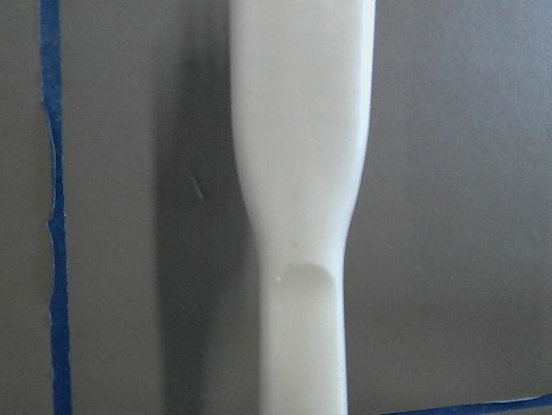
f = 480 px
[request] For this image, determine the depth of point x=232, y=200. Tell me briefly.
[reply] It's roughly 0.282m from the lens.
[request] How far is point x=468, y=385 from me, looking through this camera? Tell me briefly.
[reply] Roughly 0.349m.
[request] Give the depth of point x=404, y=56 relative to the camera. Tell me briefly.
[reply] Roughly 0.295m from the viewpoint.
